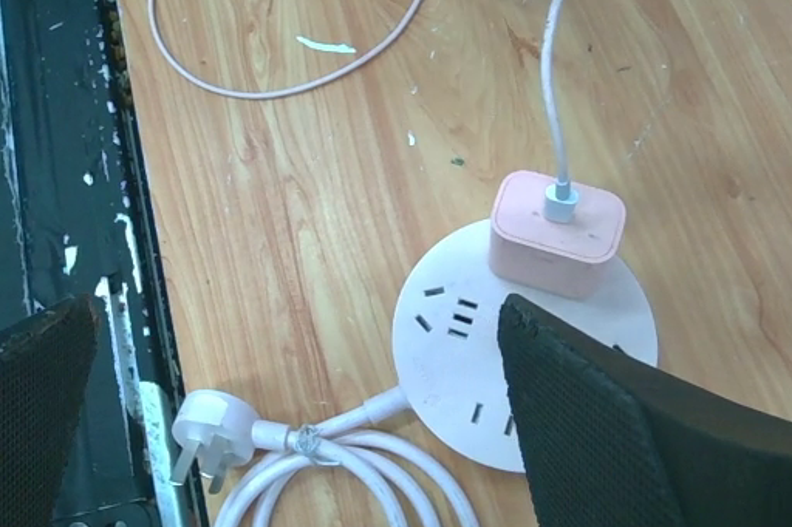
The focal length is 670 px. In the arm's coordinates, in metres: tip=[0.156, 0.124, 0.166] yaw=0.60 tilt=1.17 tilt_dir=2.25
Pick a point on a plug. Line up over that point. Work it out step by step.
Plug: at (553, 244)
Spot straight below the gripper: (377, 371)
Gap right in the picture ≈ 0.069 m
Gap up in the picture ≈ 0.034 m
Picture right, in the arm's axes = (cos(yaw), sin(yaw)) = (cos(0.60), sin(0.60)) = (0.825, 0.565)
Picture up, in the arm's axes = (-sin(yaw), cos(yaw)) = (-0.565, 0.825)
Move = gap right * picture right + gap up * picture up = 0.069 * (0.825, 0.565) + 0.034 * (-0.565, 0.825) = (0.038, 0.067) m
Target = tip + move = (0.156, 0.124) + (0.038, 0.067) = (0.194, 0.191) m
Distance to move = sqrt(0.038^2 + 0.067^2) = 0.077 m
Lined up to begin with (within 0.02 m)? 0.077 >= 0.02, so no
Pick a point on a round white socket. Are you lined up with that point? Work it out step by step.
Round white socket: at (452, 291)
Spot straight below the gripper: (377, 371)
Gap right in the picture ≈ 0.036 m
Gap up in the picture ≈ 0.029 m
Picture right, in the arm's axes = (cos(yaw), sin(yaw)) = (cos(0.60), sin(0.60)) = (0.825, 0.565)
Picture up, in the arm's axes = (-sin(yaw), cos(yaw)) = (-0.565, 0.825)
Move = gap right * picture right + gap up * picture up = 0.036 * (0.825, 0.565) + 0.029 * (-0.565, 0.825) = (0.013, 0.044) m
Target = tip + move = (0.156, 0.124) + (0.013, 0.044) = (0.169, 0.168) m
Distance to move = sqrt(0.013^2 + 0.044^2) = 0.046 m
Lined up (within 0.02 m)? 0.046 >= 0.02, so no
